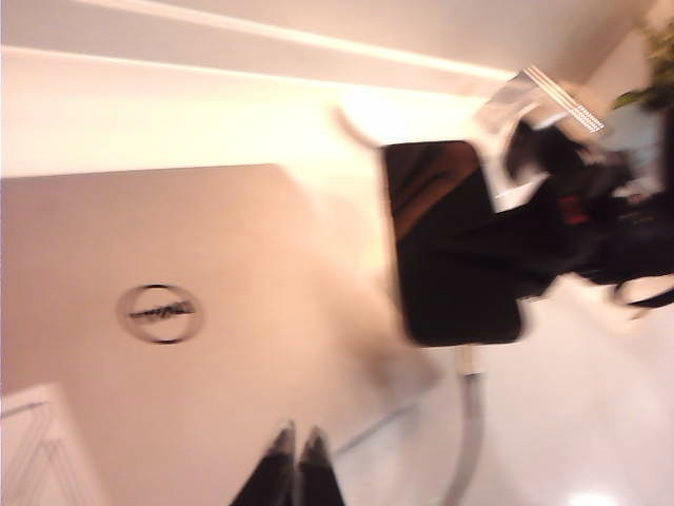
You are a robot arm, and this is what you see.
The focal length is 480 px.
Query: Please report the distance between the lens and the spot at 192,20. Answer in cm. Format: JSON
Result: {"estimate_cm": 45.5}
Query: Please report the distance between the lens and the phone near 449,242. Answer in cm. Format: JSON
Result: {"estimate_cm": 31.1}
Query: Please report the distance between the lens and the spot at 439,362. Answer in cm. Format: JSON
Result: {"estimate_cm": 37.9}
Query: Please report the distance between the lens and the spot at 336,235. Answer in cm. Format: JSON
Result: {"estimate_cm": 39.2}
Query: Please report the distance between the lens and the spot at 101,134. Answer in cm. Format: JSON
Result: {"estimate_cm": 36.9}
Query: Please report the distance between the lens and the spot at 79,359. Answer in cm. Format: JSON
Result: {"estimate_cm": 23.3}
